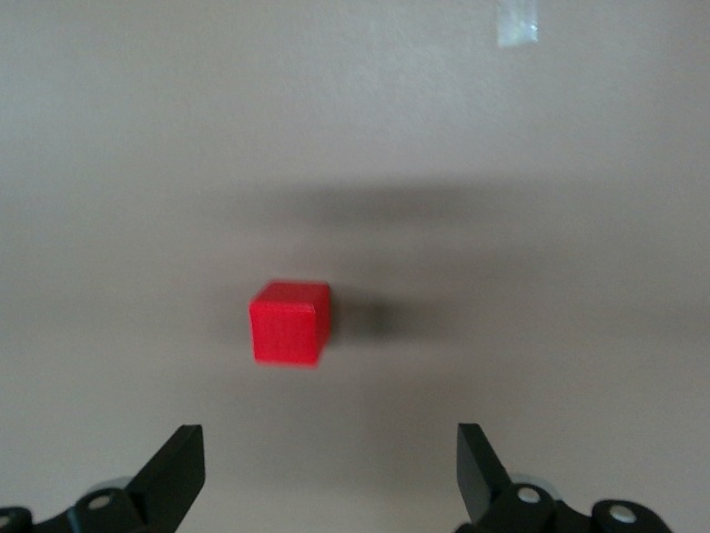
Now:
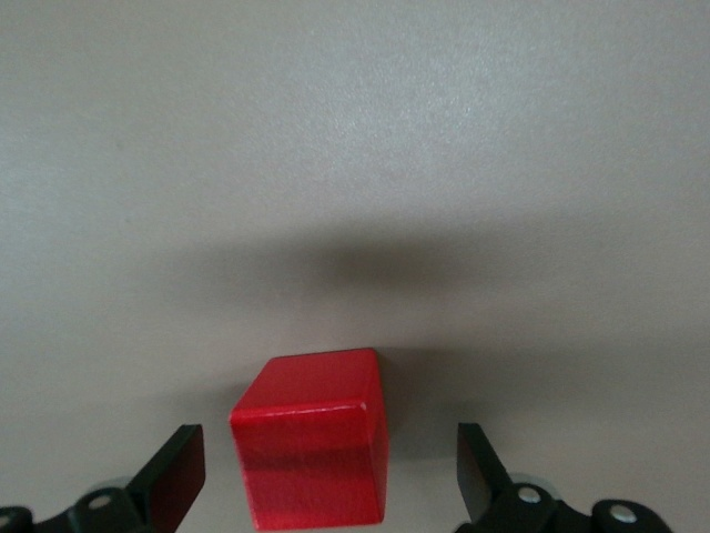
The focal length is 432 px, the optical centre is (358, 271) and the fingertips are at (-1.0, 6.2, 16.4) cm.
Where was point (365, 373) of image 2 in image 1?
[320, 296]
